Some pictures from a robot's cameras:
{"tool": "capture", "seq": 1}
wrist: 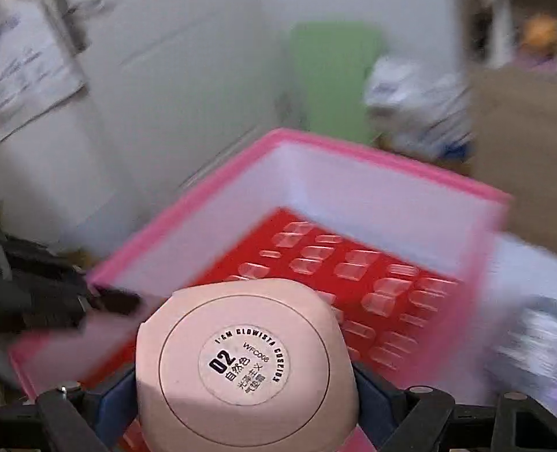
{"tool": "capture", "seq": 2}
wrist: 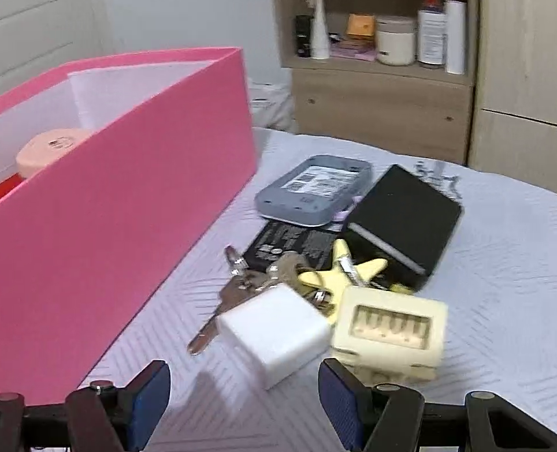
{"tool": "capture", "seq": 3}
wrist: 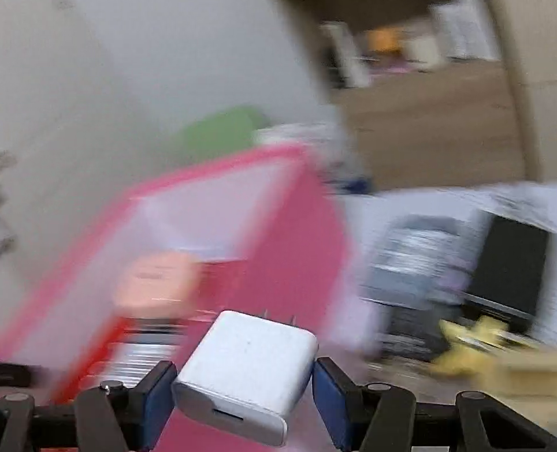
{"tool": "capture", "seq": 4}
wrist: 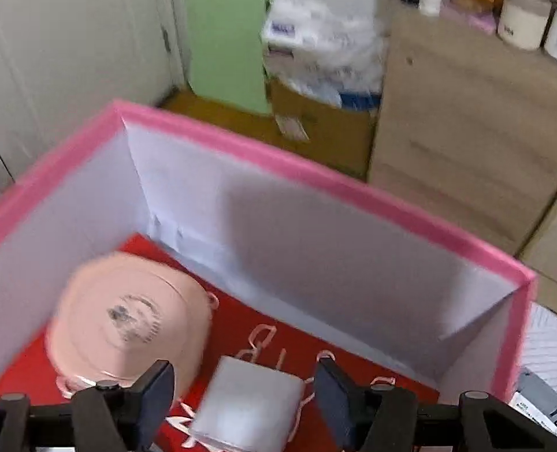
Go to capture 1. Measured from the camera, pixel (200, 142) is 1.50m away.
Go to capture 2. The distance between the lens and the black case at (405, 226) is 0.25m.
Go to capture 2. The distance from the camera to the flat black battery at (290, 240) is 0.28m.
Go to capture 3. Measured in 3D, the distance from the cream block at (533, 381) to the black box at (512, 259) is 0.09m.
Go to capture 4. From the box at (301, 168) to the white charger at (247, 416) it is 0.11m.
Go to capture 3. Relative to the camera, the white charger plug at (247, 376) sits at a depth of 0.12m.
